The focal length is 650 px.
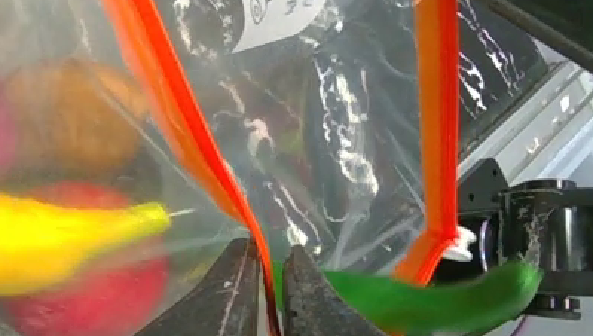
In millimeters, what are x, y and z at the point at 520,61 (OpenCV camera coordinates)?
(214, -101, 619)

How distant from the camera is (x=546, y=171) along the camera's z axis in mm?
607

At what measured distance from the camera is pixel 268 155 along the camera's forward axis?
43.4cm

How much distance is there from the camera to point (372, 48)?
49.7 centimetres

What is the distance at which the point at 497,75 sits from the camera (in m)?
0.593

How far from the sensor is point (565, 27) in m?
0.145

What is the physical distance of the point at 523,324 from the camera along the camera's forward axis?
0.553m

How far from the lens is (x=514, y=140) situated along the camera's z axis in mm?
584

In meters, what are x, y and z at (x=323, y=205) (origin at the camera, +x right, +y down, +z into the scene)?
(0.018, 0.027, 0.455)

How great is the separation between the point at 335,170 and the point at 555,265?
0.520 ft

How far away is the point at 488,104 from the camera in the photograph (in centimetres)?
58.0

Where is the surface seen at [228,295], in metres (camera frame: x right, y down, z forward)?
(-0.011, 0.020, 0.103)

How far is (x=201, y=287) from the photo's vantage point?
10.8 centimetres

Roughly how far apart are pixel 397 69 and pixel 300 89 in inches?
3.69
